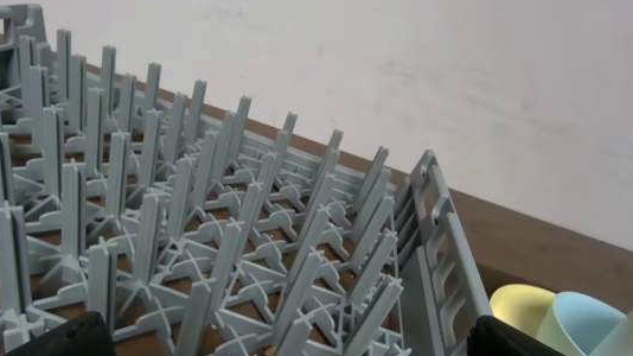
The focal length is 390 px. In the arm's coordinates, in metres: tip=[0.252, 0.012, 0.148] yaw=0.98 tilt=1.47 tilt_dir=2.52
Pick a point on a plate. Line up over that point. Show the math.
Plate: at (518, 304)
Where the gripper would land: below the image
Gap right in the image ≈ 0.289 m
Gap up in the image ≈ 0.207 m
Image right, in the arm's axes = (cos(yaw), sin(yaw)) = (cos(0.98), sin(0.98)) = (0.557, 0.830)
Image up, in the arm's axes = (-sin(yaw), cos(yaw)) = (-0.830, 0.557)
Move = gap right · image right + gap up · image up = 0.289 · (0.557, 0.830) + 0.207 · (-0.830, 0.557) = (-0.011, 0.355) m
New position = tip + move = (0.252, 0.012) + (-0.011, 0.355) = (0.241, 0.367) m
Distance to move = √((-0.011)² + 0.355²) = 0.355 m
Lined up already (within 0.02 m)? 0.355 ≥ 0.02, so no
